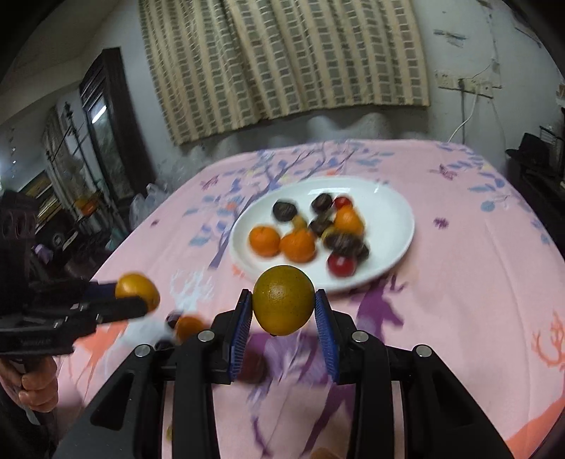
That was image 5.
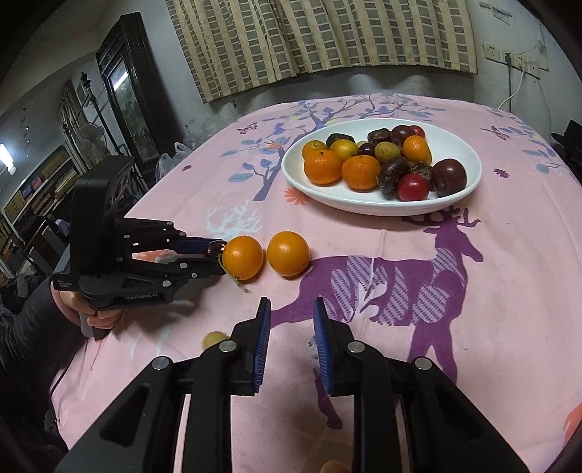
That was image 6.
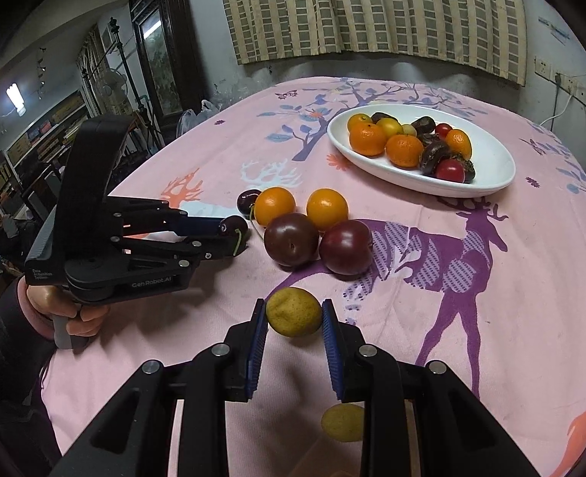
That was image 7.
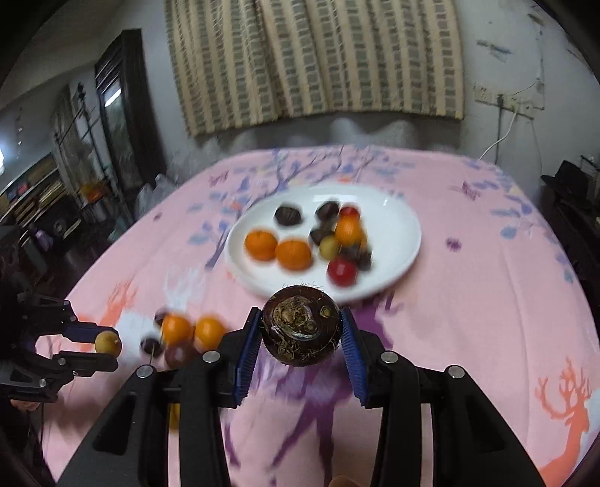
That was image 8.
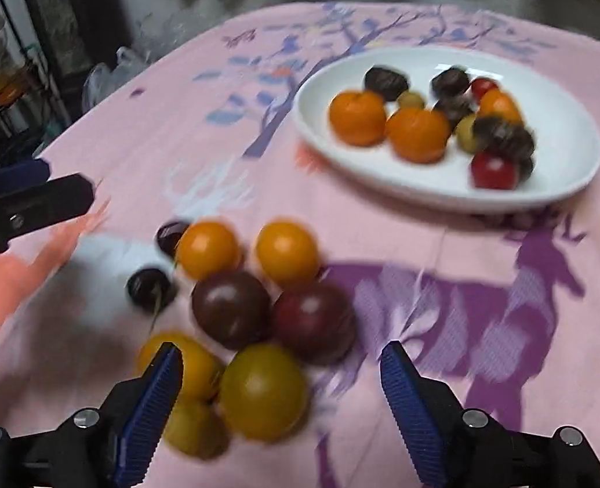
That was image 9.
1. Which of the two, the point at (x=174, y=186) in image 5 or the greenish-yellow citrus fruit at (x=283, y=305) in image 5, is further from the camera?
The point at (x=174, y=186) in image 5
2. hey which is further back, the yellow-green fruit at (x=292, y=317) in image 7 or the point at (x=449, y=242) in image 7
The point at (x=449, y=242) in image 7
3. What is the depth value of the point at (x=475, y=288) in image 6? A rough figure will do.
0.13 m
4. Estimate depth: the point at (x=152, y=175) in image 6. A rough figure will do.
1.53 m
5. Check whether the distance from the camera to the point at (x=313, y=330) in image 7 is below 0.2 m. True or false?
True
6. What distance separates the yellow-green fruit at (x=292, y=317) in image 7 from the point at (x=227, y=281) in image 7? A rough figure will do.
0.09 m
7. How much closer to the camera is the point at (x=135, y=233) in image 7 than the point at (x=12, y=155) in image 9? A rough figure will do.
1.95 m
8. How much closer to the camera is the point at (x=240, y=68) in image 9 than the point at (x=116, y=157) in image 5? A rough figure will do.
0.75 m
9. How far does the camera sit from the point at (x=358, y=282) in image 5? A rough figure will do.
0.19 m
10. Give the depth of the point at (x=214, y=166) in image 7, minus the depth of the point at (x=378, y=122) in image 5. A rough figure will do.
-0.52 m
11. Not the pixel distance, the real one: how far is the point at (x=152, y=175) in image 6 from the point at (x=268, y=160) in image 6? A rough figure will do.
1.67 m
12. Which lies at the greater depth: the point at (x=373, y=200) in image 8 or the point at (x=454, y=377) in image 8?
The point at (x=373, y=200) in image 8
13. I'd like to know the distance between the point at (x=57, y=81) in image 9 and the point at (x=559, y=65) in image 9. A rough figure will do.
2.09 m
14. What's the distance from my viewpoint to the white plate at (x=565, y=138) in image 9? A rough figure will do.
0.22 m
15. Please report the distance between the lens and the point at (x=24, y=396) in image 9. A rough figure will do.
0.17 m
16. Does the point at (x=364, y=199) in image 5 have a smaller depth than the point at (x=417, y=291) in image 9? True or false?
False
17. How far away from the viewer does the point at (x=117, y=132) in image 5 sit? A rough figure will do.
1.04 m
